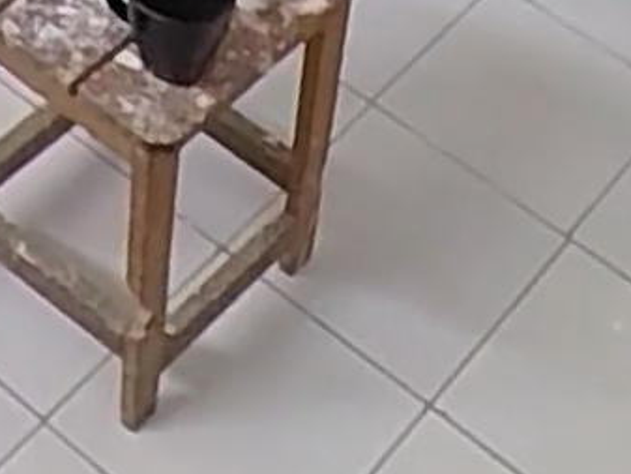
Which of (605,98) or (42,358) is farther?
(605,98)

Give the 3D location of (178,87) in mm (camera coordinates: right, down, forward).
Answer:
(-112, -123, 1164)

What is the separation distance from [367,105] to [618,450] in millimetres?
541

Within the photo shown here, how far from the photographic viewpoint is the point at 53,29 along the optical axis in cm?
117.7

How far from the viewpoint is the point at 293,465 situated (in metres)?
1.570

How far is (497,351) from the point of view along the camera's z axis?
169.5cm

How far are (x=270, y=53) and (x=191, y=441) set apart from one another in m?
0.523

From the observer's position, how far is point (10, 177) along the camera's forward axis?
1667mm

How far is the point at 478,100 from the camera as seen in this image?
6.227 ft

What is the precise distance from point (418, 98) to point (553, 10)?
263 millimetres

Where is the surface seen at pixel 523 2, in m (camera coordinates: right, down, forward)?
(0.289, -0.326, 2.001)

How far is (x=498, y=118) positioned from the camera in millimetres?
1878

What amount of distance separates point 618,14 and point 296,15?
90.1 cm

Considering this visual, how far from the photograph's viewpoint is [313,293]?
170.0cm

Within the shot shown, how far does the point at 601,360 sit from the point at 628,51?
48.4 cm

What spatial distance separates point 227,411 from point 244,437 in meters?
0.036

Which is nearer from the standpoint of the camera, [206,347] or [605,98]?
[206,347]

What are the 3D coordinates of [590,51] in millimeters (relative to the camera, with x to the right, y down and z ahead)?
(374, -253, 1967)

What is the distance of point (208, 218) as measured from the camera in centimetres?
168.0

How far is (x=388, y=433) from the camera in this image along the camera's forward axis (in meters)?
1.610
